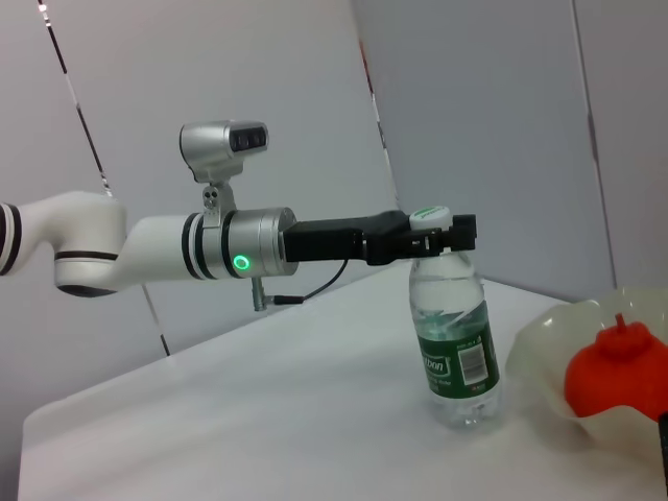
the bottle width (real) (metres): 0.06
est. length of the bottle (metres): 0.15
measured depth of the bottle (metres): 0.51
